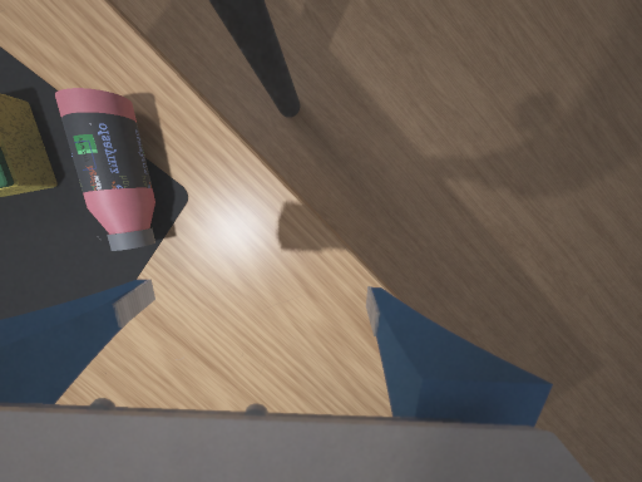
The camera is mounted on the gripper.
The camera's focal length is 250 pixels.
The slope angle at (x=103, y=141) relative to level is 35 degrees.
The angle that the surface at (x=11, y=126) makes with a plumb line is 0 degrees.
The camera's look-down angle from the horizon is 79 degrees.
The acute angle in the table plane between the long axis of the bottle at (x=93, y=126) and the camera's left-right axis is 84 degrees.
